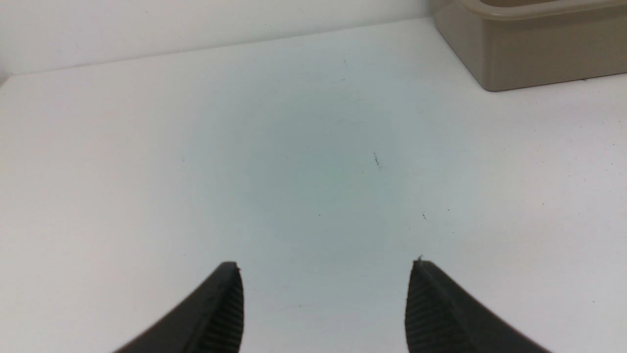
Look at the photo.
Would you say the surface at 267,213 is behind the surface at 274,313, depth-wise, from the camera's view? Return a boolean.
True
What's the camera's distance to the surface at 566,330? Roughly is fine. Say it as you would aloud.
Two hundred fifty-one millimetres.
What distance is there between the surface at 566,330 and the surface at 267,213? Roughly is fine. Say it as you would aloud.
Two hundred eight millimetres.
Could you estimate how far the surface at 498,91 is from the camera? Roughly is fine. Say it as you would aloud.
Four hundred twenty-four millimetres.
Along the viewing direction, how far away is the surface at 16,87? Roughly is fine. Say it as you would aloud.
Five hundred twenty-two millimetres.
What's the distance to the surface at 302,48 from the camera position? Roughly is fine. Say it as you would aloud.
Five hundred twenty-eight millimetres.
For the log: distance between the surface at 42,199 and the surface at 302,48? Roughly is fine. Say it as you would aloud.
Three hundred sixteen millimetres.
